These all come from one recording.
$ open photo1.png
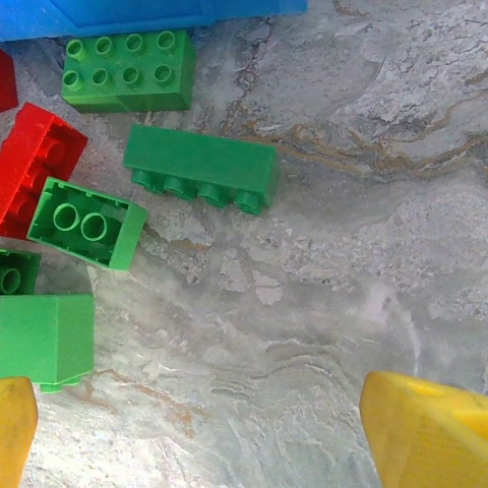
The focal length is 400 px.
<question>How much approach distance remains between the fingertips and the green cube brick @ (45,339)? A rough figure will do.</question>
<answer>Approx. 7 cm.</answer>
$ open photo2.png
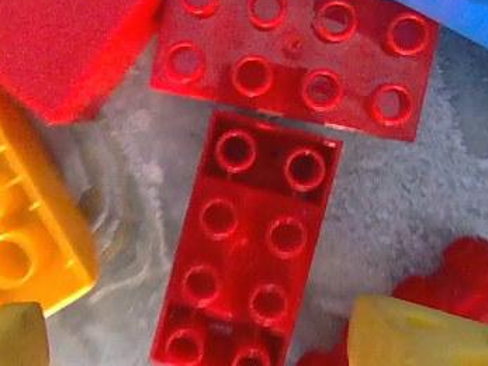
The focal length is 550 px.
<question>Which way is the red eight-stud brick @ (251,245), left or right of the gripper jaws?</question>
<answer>Right.</answer>
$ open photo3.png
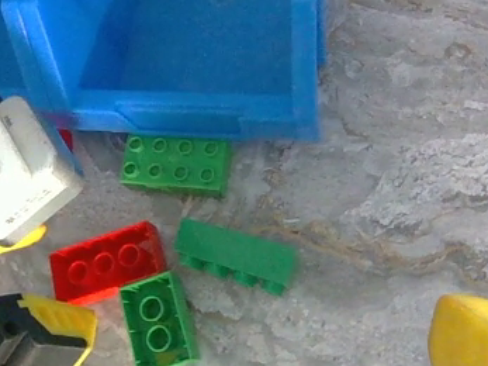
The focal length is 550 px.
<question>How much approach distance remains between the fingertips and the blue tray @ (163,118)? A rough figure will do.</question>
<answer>Approx. 22 cm.</answer>
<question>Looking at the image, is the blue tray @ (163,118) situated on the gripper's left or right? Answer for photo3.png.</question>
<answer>Left.</answer>
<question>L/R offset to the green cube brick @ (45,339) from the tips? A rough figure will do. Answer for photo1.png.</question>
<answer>Left: 7 cm.</answer>
